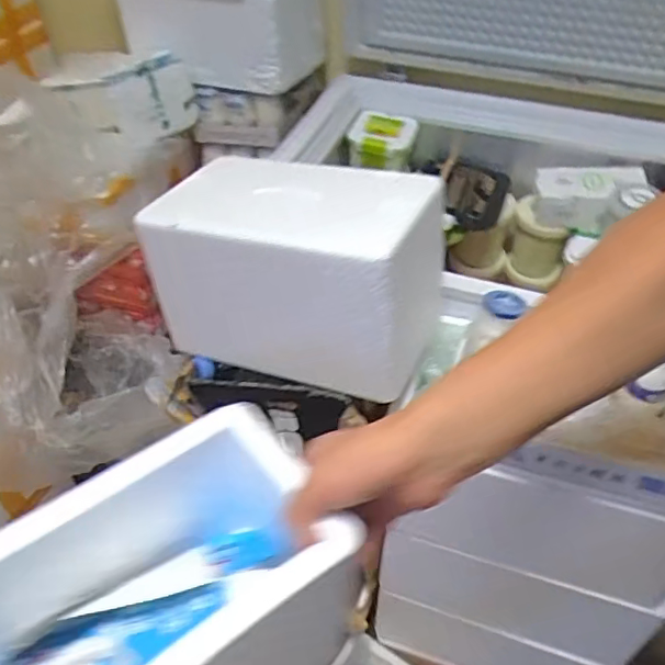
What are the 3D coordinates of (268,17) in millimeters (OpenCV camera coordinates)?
(-112, -551, 1070)

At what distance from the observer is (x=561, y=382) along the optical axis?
358 mm

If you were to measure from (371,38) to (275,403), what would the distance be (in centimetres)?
82.1

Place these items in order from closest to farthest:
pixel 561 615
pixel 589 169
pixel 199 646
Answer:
pixel 199 646 → pixel 561 615 → pixel 589 169

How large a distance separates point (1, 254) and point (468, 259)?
841 mm

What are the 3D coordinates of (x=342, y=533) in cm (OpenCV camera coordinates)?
(0.6, 12.5, 38.1)

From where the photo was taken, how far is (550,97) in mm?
1112

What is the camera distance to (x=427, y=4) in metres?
1.111

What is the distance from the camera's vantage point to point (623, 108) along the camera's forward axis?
1093 mm

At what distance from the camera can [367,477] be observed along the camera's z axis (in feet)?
1.209

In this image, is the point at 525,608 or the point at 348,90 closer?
the point at 525,608

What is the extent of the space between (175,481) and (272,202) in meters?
0.318

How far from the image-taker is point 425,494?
1.232ft

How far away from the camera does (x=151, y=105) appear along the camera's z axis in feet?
3.555

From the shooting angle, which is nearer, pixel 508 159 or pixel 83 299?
pixel 508 159

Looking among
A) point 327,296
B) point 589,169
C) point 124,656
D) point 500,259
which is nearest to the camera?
point 124,656

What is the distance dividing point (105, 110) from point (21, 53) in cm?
50.3

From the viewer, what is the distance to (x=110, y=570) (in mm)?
442

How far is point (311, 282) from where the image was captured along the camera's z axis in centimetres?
57.3

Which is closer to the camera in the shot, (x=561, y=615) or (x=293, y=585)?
(x=293, y=585)

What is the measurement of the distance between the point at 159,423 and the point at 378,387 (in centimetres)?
52.7

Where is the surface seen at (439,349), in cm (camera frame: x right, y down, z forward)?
(13.0, 2.1, 74.2)

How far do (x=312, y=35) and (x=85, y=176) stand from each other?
19.48 inches
